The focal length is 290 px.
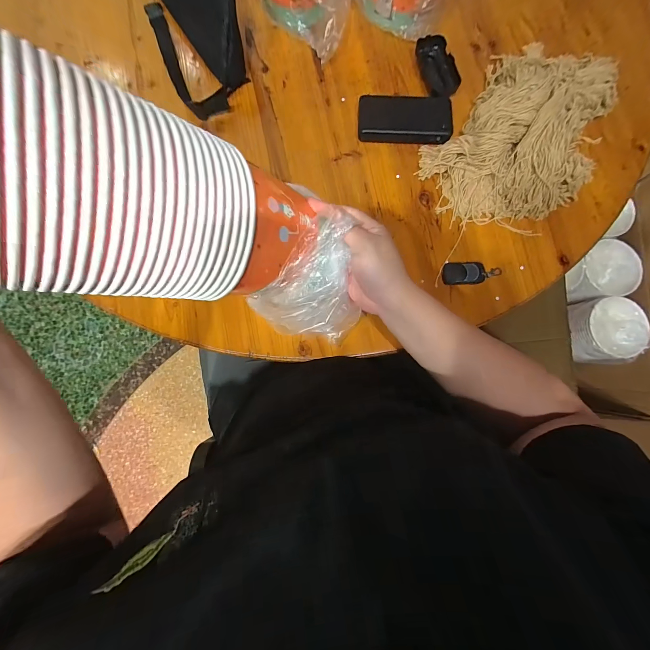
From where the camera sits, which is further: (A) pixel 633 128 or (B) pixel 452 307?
(A) pixel 633 128

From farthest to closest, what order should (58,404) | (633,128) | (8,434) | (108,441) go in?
(108,441)
(633,128)
(58,404)
(8,434)

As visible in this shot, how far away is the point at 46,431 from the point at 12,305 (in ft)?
4.531

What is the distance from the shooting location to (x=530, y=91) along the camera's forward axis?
0.409 m

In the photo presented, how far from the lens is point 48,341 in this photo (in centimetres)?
118.2

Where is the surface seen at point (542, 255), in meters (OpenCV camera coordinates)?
(0.361, -0.115, 0.475)

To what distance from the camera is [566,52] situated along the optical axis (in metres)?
0.519

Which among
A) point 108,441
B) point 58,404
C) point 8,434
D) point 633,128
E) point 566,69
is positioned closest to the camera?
point 8,434

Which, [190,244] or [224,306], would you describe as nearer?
[190,244]

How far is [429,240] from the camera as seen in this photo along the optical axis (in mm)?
473

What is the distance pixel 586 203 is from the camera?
0.484 m

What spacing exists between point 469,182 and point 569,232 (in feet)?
0.632

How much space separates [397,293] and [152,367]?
1.180 m

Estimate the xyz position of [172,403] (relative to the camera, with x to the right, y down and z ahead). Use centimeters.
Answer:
(-61.5, 31.7, 115.3)

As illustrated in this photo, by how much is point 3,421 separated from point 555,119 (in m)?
0.724

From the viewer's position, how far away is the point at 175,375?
1.168m

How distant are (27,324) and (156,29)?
1.280m

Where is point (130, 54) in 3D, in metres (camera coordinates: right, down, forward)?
(-0.345, -0.480, 0.507)

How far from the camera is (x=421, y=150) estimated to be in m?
0.482

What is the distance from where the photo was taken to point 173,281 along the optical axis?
294 millimetres

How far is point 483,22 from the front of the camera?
52.5cm

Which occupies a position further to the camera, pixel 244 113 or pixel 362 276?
pixel 244 113

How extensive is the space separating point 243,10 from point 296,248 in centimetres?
54.0
